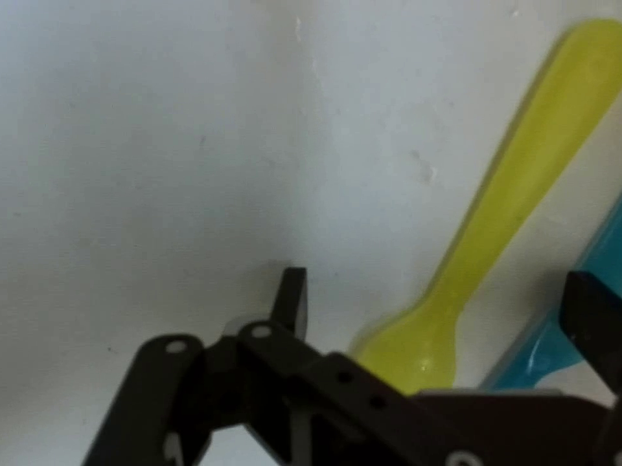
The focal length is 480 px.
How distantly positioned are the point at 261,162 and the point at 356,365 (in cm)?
8.2

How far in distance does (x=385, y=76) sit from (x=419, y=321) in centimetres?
8.2

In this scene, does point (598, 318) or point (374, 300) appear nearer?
point (598, 318)

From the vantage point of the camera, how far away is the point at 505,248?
156 mm

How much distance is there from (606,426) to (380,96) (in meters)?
0.108

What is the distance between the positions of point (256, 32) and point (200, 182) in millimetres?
50

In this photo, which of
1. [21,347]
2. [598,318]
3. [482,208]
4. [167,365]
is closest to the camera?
[167,365]

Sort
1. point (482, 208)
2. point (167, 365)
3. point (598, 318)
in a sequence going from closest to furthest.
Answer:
point (167, 365), point (598, 318), point (482, 208)

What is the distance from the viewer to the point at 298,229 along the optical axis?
0.160 meters

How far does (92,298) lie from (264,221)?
0.067m

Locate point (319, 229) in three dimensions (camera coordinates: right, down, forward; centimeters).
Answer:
(0.3, -0.1, 16.0)

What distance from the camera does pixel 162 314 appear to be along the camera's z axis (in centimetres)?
17.1

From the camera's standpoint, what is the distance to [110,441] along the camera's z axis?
0.083 metres

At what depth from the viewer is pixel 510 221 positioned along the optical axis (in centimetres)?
15.2

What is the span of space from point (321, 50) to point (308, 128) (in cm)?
2.4

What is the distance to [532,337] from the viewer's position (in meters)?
0.162

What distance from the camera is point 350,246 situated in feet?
0.527

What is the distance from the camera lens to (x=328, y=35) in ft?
0.475

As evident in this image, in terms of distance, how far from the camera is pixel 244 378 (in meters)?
0.115

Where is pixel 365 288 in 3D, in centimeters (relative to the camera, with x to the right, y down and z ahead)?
(1.9, 1.9, 16.4)

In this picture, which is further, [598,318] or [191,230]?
[191,230]

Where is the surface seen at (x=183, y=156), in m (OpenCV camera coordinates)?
(-0.041, -0.025, 0.157)
